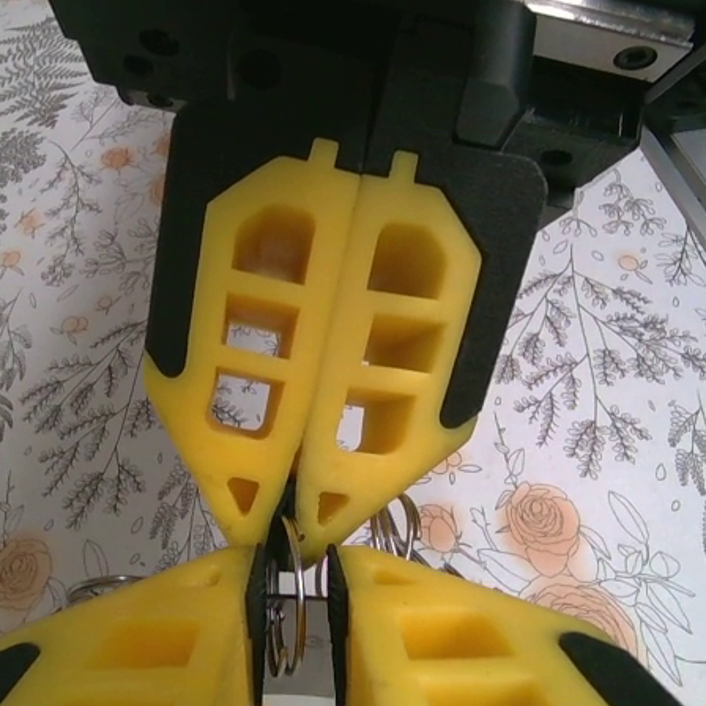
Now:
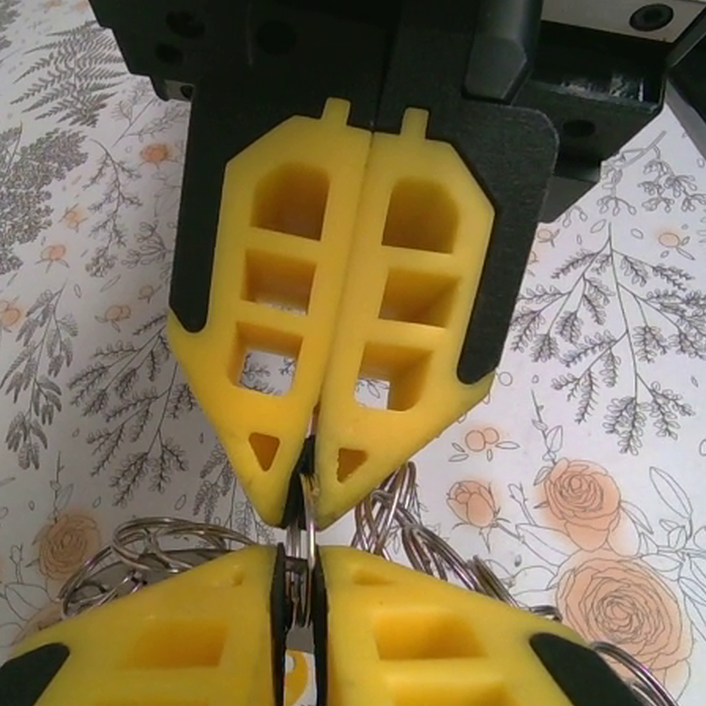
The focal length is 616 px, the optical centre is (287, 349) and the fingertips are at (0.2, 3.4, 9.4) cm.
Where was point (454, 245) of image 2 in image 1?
[440, 290]
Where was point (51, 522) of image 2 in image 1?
out of view
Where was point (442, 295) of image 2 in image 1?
[424, 337]
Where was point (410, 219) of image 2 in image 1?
[389, 256]
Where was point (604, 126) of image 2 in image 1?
[581, 157]
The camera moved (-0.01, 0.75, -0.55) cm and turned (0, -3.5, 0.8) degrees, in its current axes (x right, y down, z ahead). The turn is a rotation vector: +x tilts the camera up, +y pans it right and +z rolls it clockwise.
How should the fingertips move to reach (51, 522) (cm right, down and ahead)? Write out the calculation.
Match in image 1: out of view, so can't triangulate
Depth by eye ≈ 25.5 cm
Right of the camera = (x - centre x) · depth / focal length = (51 - 287) · 25.5 / 616 = -9.8 cm
Down from the camera = (y - centre y) · depth / focal length = (522 - 349) · 25.5 / 616 = 7.2 cm
From the fingertips = (right, down, depth) - fingertips = (-9.8, 7.2, 25.5) - (0.2, 3.4, 9.4) = (-10.0, 3.8, 16.1) cm
Between the fingers? no
